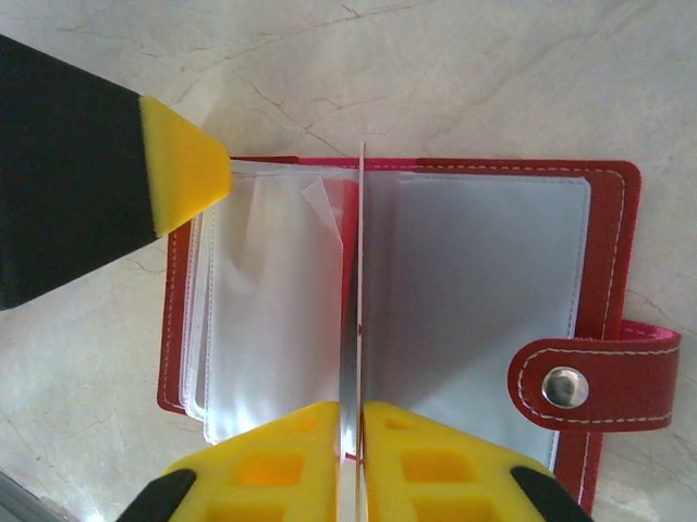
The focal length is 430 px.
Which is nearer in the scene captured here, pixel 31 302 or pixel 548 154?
pixel 548 154

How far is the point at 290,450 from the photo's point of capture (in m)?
0.07

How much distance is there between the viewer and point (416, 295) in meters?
0.13

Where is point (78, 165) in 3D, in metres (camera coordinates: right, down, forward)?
(-0.060, -0.022, 0.096)

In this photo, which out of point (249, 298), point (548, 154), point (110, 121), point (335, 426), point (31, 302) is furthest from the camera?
point (31, 302)

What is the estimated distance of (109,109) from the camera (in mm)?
99

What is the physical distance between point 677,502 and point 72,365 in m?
0.25

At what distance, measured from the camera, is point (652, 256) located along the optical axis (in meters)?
0.11

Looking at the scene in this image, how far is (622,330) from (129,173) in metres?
0.13

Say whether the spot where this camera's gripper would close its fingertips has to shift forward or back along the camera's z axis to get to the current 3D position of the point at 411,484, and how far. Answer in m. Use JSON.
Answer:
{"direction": "back", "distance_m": 0.033}

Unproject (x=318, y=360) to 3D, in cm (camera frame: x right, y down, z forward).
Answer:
(-0.8, 3.2, 13.7)

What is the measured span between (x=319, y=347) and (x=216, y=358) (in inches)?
1.68

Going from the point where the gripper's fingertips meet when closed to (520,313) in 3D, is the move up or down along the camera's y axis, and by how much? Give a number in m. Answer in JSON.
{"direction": "up", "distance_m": 0.021}

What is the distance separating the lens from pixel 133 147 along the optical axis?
4.06 inches

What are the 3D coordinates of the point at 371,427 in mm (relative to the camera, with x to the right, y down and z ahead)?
(5, 29, 76)

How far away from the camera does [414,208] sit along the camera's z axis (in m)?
0.13

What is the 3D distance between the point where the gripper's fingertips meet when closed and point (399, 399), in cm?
4.7

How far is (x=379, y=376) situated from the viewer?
0.14 m

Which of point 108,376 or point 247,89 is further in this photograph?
point 108,376

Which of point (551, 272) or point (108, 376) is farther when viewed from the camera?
point (108, 376)

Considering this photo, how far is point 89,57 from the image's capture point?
0.633 ft

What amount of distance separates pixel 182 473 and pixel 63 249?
0.06 metres

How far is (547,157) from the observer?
120 millimetres

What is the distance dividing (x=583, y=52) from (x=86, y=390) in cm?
24.9

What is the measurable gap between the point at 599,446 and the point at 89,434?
0.741ft

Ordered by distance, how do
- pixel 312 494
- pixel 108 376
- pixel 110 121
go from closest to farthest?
pixel 312 494 < pixel 110 121 < pixel 108 376

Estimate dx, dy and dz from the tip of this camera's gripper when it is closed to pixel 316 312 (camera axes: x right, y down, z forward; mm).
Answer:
(-10, -19, 43)
